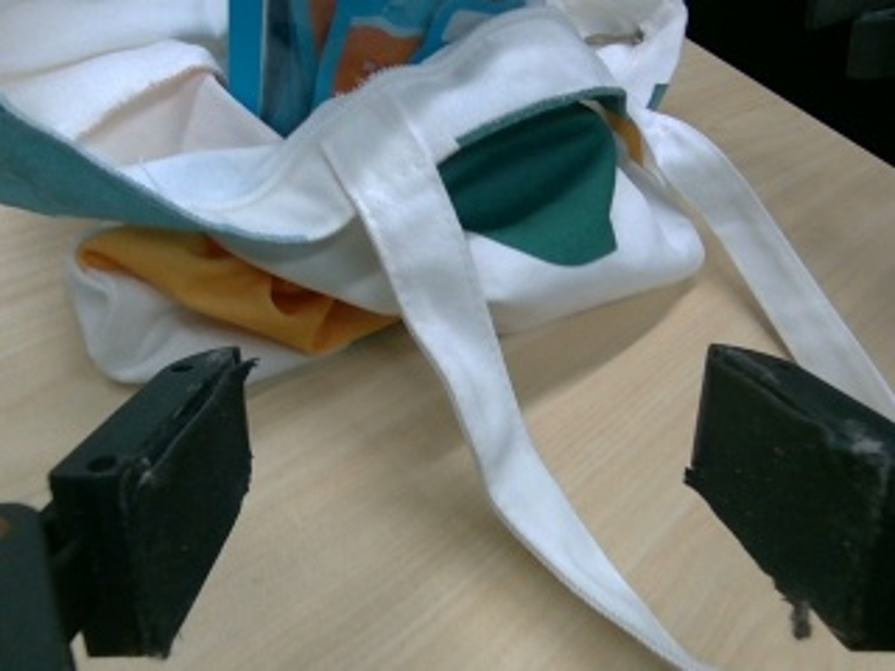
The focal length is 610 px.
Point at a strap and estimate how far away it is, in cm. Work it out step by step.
Pixel: (387, 171)
Opposite edges: (355, 128), (618, 624)
Apparent span = sqrt((618 - 355)^2 + (624 - 128)^2) = 561 px
Actual span: about 14.7 cm
Distance = focal length * actual span / apparent span = 610 * 14.7 / 561 = 16.0 cm
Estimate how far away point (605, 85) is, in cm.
20.2
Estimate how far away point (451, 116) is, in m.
0.168
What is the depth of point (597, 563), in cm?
17.1
